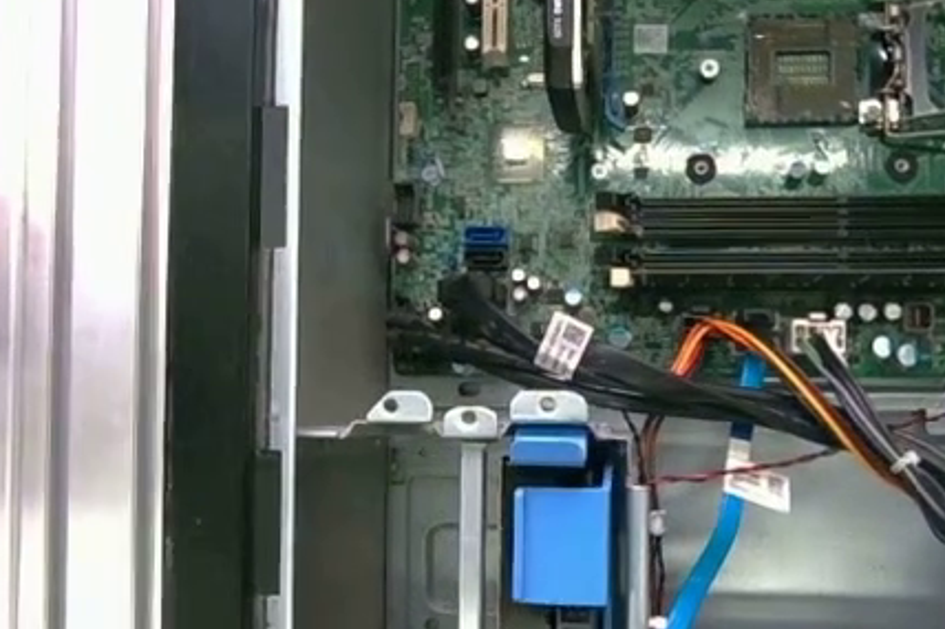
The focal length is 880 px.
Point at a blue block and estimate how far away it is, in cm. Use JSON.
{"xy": [559, 524], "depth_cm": 19.6}
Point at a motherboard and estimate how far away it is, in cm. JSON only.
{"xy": [703, 82], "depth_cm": 33.6}
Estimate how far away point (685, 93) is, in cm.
33.7
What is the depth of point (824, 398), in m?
0.277
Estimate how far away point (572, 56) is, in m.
0.272
